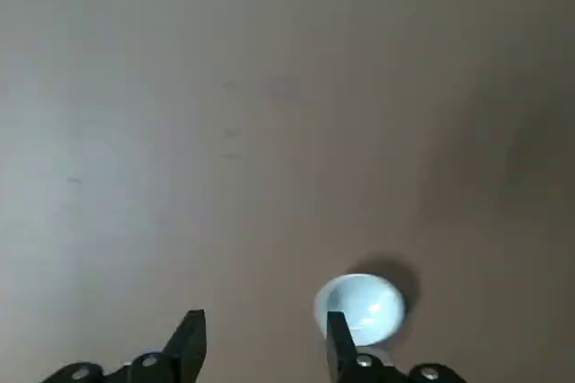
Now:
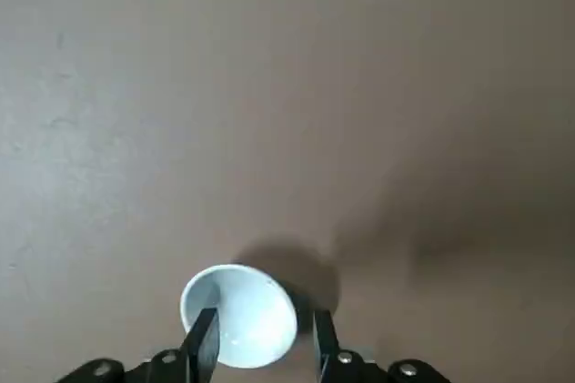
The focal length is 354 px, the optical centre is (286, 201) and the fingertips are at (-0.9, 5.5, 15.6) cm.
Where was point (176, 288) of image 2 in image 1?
[308, 295]
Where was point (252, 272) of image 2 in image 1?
[374, 276]
